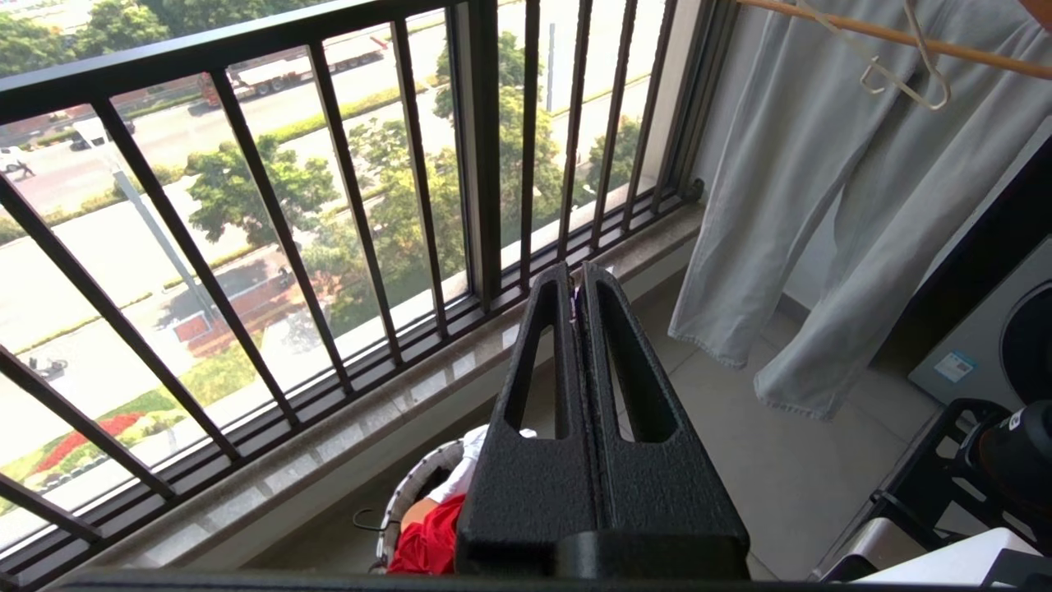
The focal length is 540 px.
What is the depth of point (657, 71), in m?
1.301
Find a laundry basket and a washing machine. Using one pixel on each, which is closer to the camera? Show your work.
Laundry basket: at (444, 457), depth ≈ 117.4 cm
Washing machine: at (988, 364), depth ≈ 143.5 cm
Depths: 117.4 < 143.5
Closer: laundry basket
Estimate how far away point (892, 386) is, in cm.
168.7
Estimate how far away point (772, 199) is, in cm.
97.3
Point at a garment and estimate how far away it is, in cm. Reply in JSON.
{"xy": [827, 142], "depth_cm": 84.5}
